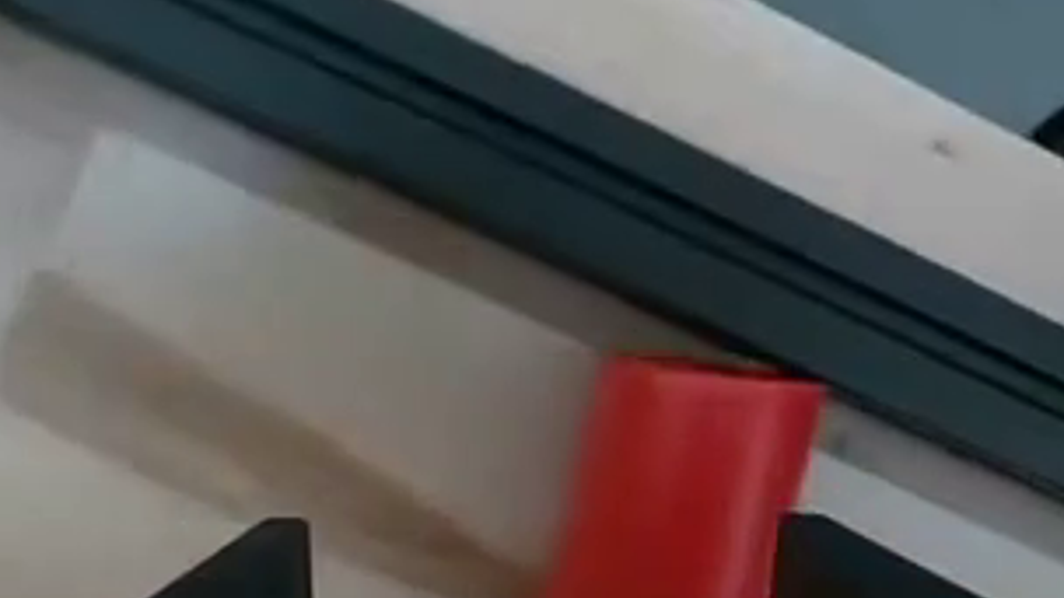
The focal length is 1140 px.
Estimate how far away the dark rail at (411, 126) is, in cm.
14.2
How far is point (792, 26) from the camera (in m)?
0.161
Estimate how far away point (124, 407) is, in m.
0.160
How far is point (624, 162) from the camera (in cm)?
14.5
